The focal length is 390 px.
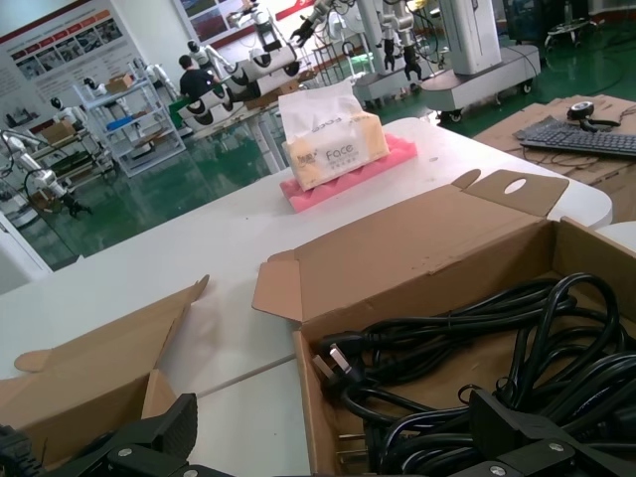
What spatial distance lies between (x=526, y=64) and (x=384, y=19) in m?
0.803

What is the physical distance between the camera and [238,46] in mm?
5623

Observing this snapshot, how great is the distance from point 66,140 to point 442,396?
6776 mm

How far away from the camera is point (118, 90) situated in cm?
536.7

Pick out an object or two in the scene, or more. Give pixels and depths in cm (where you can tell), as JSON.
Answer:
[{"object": "cables", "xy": [525, 360]}, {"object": "wall", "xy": [313, 408], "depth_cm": 25.6}]

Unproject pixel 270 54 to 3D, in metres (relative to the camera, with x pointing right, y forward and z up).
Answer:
(-0.218, 1.725, 0.829)

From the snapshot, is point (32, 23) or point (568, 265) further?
point (32, 23)

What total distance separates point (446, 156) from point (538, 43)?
115.34 inches

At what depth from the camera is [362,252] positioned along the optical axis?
1.403 feet

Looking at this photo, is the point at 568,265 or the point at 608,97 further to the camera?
the point at 608,97

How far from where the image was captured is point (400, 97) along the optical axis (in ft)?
10.242

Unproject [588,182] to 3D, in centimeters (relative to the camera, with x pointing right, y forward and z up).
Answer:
(70.1, 100.4, 15.1)

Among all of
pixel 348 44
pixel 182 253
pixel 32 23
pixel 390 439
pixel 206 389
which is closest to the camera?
pixel 390 439

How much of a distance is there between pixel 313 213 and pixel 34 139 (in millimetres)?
5957

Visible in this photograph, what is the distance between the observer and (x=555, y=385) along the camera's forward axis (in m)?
0.246

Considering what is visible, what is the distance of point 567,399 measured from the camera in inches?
8.71

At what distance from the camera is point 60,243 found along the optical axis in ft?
12.360

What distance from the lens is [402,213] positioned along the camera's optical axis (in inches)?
19.20
